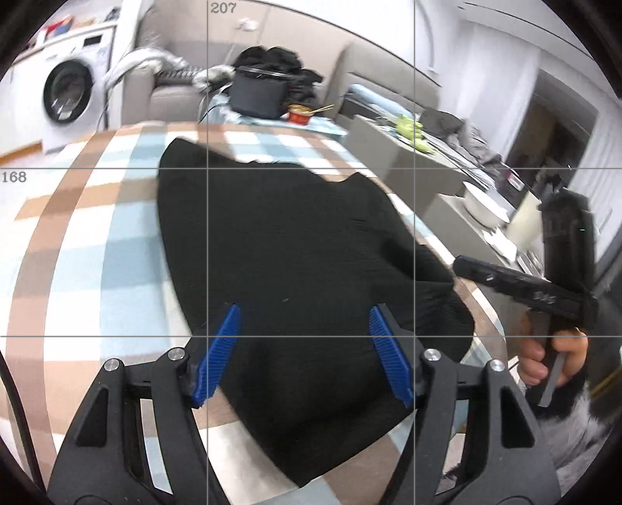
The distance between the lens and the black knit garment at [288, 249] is 23.7 centimeters.
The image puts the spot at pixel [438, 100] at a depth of 284.8 centimeters.
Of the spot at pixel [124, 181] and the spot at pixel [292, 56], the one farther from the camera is the spot at pixel [292, 56].
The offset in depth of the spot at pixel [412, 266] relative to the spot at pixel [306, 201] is -4.8 centimeters.
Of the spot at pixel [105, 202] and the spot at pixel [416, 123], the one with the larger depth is the spot at pixel [416, 123].
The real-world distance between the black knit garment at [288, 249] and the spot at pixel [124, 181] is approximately 24.7 centimeters.
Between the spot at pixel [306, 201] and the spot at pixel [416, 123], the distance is 86.2 centimeters.
